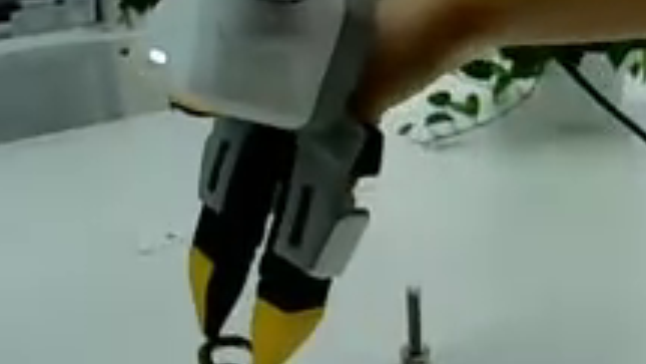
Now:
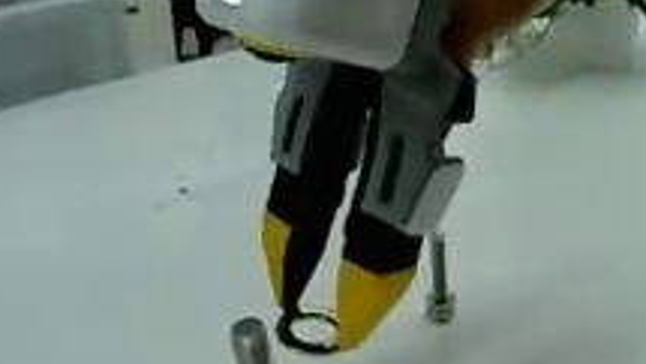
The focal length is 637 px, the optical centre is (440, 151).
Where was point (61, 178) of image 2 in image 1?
[50, 215]
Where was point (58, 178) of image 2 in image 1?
[48, 215]
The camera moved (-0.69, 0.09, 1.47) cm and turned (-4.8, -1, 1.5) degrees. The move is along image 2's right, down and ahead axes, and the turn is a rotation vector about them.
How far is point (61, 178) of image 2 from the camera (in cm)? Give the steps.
Match in image 1: (50, 215)
Lens distortion: too large to triangulate
Estimated depth ≈ 63.2 cm
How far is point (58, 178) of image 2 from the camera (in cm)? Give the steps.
Match in image 1: (48, 215)
Lens distortion: too large to triangulate
Estimated depth ≈ 63.2 cm
